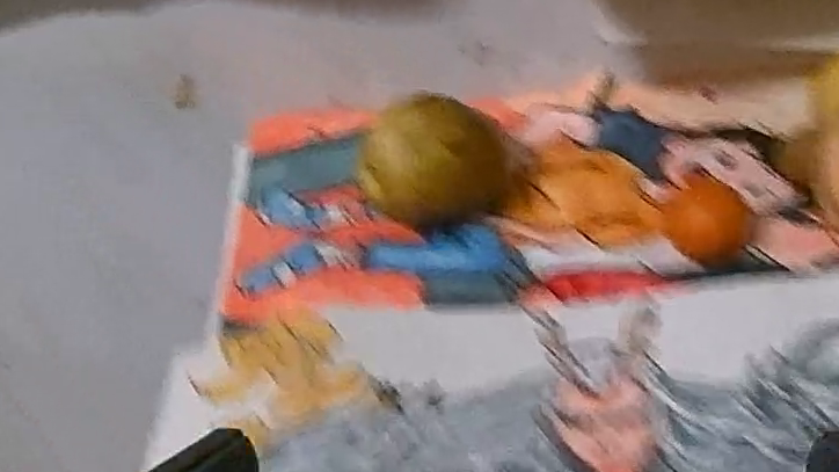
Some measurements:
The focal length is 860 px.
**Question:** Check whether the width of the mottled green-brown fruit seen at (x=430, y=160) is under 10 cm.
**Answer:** yes

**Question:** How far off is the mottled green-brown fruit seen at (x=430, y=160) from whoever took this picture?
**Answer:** 33.0 cm

